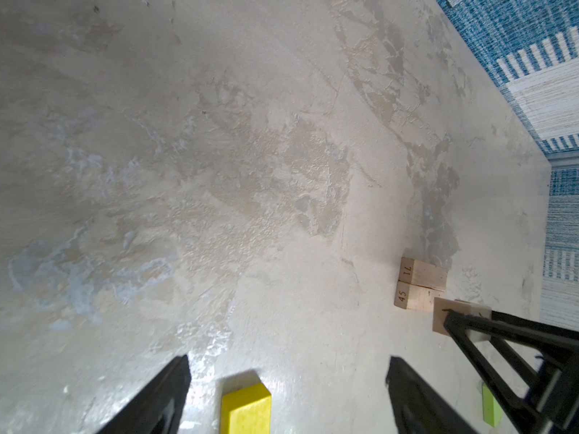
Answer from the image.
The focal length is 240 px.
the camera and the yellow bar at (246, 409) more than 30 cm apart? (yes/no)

No.

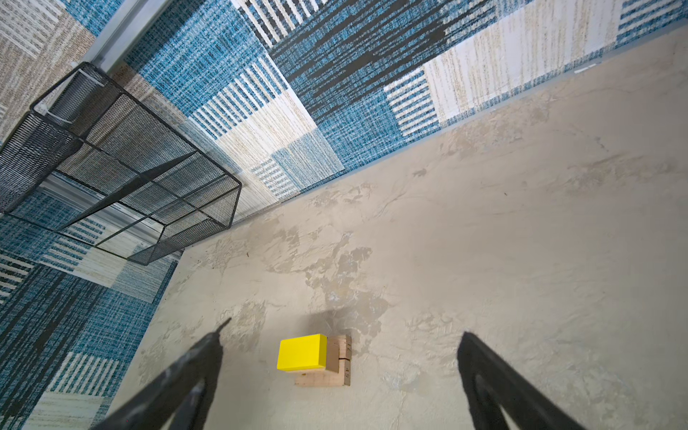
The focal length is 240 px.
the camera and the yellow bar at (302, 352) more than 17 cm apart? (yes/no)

Yes.

